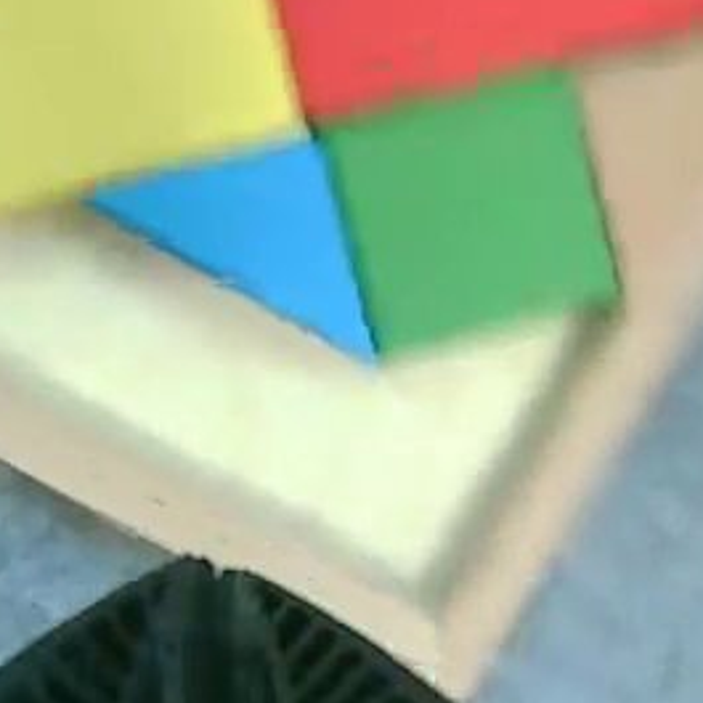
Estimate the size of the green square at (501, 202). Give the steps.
True span: about 3.5 cm
Opposite edges: (348, 238), (594, 182)
Apparent span = sqrt((594 - 348)^2 + (238 - 182)^2) = 252 px
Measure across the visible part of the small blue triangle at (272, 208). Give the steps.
True span: about 2.3 cm
Opposite edges: (228, 286), (311, 141)
Apparent span = sqrt((311 - 228)^2 + (286 - 141)^2) = 167 px
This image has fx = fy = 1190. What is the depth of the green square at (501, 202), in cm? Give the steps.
Depth = focal length * true span / apparent span = 1190 * 3.5 / 252 = 16.5 cm
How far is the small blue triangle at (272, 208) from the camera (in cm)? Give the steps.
Depth = focal length * true span / apparent span = 1190 * 2.3 / 167 = 16.4 cm
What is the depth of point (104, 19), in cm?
16.2
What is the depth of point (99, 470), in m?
0.174
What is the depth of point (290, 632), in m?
0.115
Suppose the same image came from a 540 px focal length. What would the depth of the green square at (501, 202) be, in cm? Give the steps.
Depth = focal length * true span / apparent span = 540 * 3.5 / 252 = 7.5 cm
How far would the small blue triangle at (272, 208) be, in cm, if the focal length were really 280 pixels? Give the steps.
Depth = focal length * true span / apparent span = 280 * 2.3 / 167 = 3.9 cm
